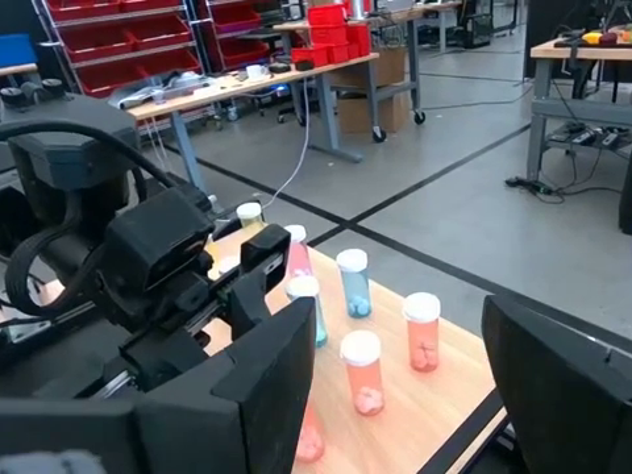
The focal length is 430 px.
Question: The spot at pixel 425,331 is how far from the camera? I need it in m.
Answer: About 0.304m.

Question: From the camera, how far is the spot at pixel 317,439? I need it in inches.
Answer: About 11.4in.

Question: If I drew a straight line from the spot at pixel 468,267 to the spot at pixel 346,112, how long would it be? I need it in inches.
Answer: About 86.0in.

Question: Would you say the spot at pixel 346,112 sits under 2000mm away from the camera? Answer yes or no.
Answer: No.

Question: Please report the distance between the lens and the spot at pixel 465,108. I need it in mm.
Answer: About 4257mm.

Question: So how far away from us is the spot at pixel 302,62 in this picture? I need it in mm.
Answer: About 2916mm.

